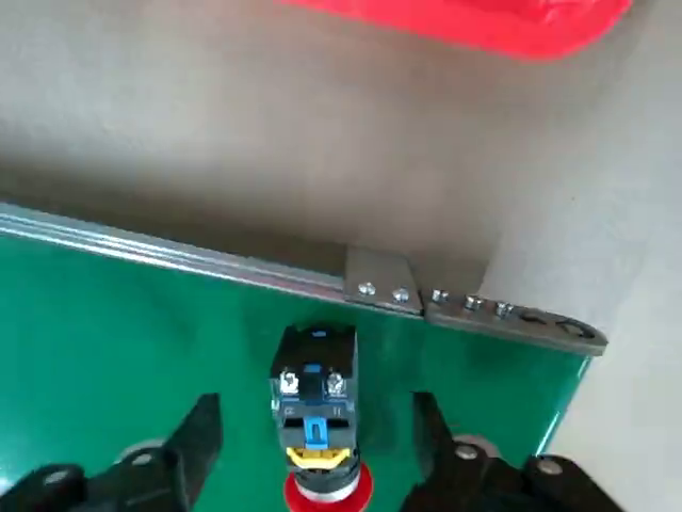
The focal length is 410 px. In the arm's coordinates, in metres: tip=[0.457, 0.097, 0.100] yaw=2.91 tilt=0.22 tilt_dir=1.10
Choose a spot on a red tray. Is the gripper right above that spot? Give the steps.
Red tray: at (531, 29)
Going straight down, the gripper lands at: (319, 402)
Error right in the image ≈ 0.082 m
Error up in the image ≈ 0.135 m
Image right, in the arm's axes = (cos(yaw), sin(yaw)) = (cos(2.91), sin(2.91)) = (-0.973, 0.230)
Image up, in the arm's axes = (-sin(yaw), cos(yaw)) = (-0.230, -0.973)
Move = error right · image right + error up · image up = 0.082 · (-0.973, 0.230) + 0.135 · (-0.230, -0.973) = (-0.111, -0.112) m
Target = tip + move = (0.457, 0.097) + (-0.111, -0.112) = (0.346, -0.015) m
Length of the move = √((-0.111)² + (-0.112)²) = 0.158 m
Lined up (within 0.02 m)? 0.158 ≥ 0.02, so no
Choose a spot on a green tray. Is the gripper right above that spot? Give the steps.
Green tray: at (114, 341)
Going straight down, the gripper lands at: (319, 402)
Error right in the image ≈ -0.098 m
Error up in the image ≈ 0.006 m
Image right, in the arm's axes = (cos(yaw), sin(yaw)) = (cos(2.91), sin(2.91)) = (-0.973, 0.230)
Image up, in the arm's axes = (-sin(yaw), cos(yaw)) = (-0.230, -0.973)
Move = error right · image right + error up · image up = -0.098 · (-0.973, 0.230) + 0.006 · (-0.230, -0.973) = (0.094, -0.028) m
Target = tip + move = (0.457, 0.097) + (0.094, -0.028) = (0.551, 0.069) m
Length of the move = √(0.094² + (-0.028)²) = 0.098 m
Lined up (within 0.02 m)? 0.098 ≥ 0.02, so no
